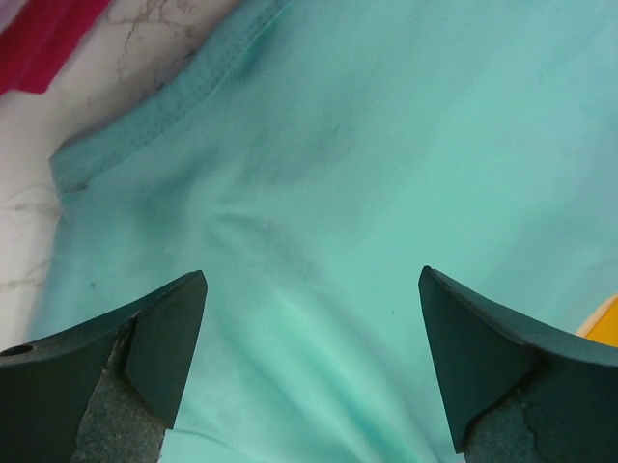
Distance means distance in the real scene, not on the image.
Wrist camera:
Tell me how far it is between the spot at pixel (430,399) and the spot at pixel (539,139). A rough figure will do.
approx. 27 cm

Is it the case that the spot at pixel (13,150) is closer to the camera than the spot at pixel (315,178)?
yes

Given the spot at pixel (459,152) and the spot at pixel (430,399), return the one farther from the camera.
the spot at pixel (430,399)

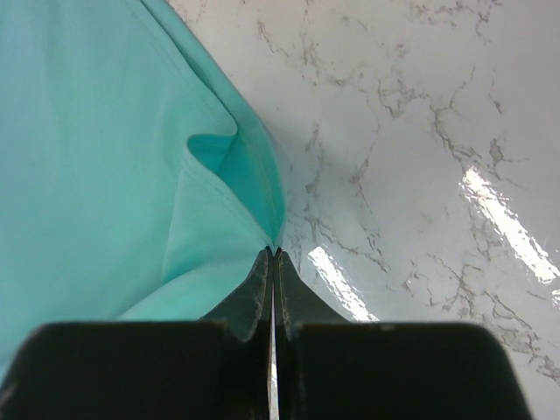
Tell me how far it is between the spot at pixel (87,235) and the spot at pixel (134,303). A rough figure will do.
approx. 7 cm

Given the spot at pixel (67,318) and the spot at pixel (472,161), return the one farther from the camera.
the spot at pixel (67,318)

